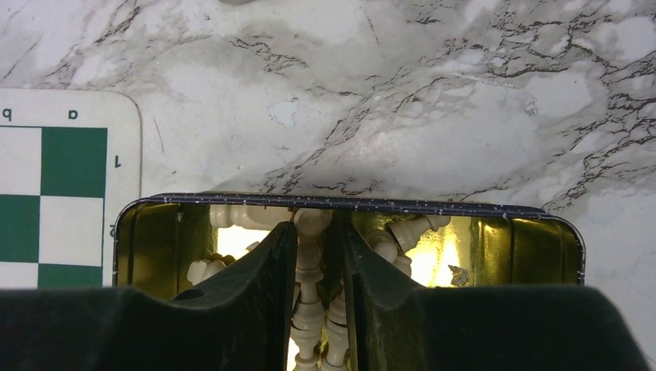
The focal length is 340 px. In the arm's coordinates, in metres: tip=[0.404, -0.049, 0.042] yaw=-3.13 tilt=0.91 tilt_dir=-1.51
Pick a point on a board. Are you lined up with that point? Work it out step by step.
Board: at (69, 131)
Spot straight below the gripper: (318, 230)
Error right in the picture ~ -0.136 m
Error up in the picture ~ 0.052 m
Picture right, in the arm's axes = (cos(yaw), sin(yaw)) = (cos(-3.13), sin(-3.13)) = (-1.000, -0.012)
Picture up, in the arm's axes = (-sin(yaw), cos(yaw)) = (0.012, -1.000)
Move = error right * picture right + error up * picture up = -0.136 * (-1.000, -0.012) + 0.052 * (0.012, -1.000) = (0.137, -0.050) m
Target = tip + move = (0.404, -0.049) + (0.137, -0.050) = (0.541, -0.099) m
Distance to move = sqrt(0.137**2 + (-0.050)**2) = 0.146 m
Lined up (within 0.02 m)? 0.146 >= 0.02, so no
